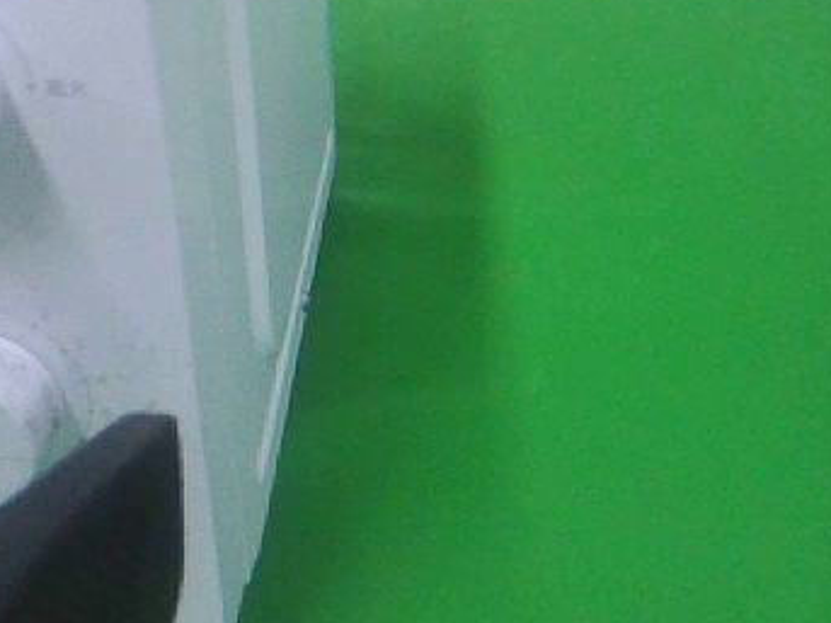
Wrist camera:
Q: How far off are the gripper fingertips from the microwave located at column 1, row 139? Roughly is fine.
A: 158 mm.
